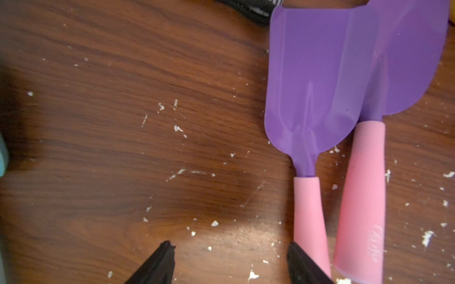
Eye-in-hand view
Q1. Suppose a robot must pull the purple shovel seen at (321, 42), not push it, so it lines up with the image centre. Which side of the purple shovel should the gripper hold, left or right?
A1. left

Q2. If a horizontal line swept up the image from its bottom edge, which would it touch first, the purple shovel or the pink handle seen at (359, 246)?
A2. the pink handle

